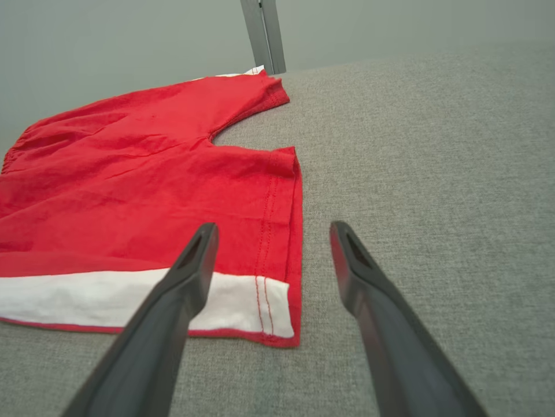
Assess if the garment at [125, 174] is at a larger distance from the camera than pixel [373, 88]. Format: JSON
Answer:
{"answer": false}
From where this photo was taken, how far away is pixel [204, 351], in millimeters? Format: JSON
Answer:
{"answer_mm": 142}
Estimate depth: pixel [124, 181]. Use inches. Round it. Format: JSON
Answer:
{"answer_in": 9}
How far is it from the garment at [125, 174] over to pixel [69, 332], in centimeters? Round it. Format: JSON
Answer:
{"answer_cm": 12}
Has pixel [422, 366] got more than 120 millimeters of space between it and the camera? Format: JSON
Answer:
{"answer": false}
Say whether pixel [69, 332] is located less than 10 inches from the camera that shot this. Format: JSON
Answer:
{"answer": true}
